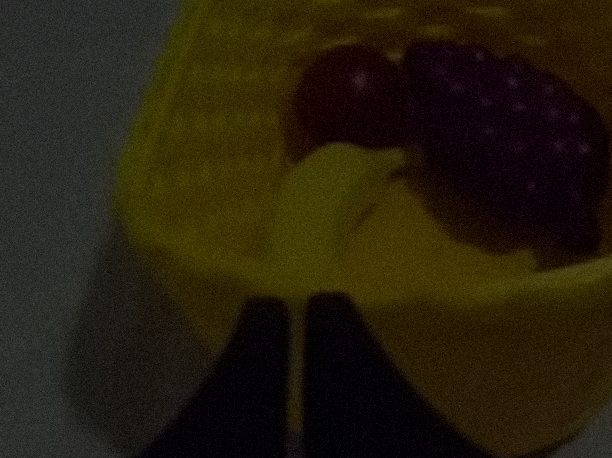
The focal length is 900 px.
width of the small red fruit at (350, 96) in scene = 5 cm.
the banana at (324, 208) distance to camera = 34 cm.
